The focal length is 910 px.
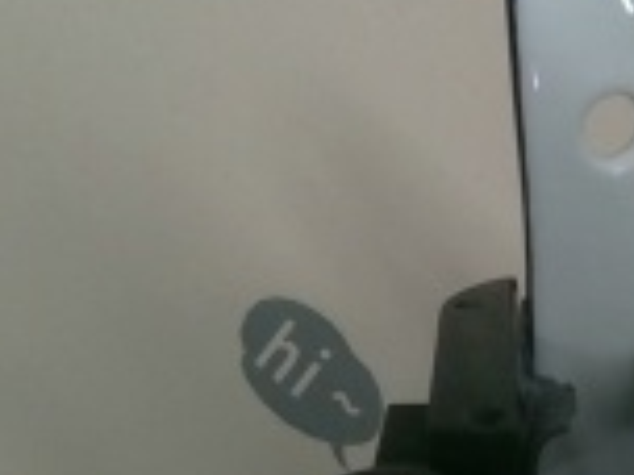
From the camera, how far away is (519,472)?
73 millimetres

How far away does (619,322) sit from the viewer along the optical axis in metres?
0.09

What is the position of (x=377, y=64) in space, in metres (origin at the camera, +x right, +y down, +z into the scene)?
(0.012, -0.032, 0.174)

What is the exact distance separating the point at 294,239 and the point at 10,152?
0.06m

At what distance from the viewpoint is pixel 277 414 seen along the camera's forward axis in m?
0.17

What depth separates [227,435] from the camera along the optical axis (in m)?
0.17

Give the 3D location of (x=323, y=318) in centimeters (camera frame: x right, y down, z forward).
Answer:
(0.2, 1.5, 16.7)

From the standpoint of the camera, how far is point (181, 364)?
0.17 metres

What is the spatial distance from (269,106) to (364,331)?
48 millimetres

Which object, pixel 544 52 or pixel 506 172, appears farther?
pixel 506 172

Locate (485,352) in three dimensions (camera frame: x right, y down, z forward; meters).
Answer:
(0.017, 0.011, 0.088)

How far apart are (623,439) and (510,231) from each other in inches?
2.95

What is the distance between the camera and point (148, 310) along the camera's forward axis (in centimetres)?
17.9

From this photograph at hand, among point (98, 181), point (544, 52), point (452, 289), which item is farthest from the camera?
point (98, 181)

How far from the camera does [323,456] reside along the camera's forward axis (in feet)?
0.53

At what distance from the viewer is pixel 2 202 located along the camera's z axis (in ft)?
0.64

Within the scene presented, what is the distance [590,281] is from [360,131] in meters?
0.09

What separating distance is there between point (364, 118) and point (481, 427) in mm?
105

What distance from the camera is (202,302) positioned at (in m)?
0.17

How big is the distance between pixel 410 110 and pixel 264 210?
3.3cm

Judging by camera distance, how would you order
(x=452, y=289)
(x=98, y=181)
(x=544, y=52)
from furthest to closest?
(x=98, y=181), (x=452, y=289), (x=544, y=52)

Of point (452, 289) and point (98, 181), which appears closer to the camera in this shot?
point (452, 289)
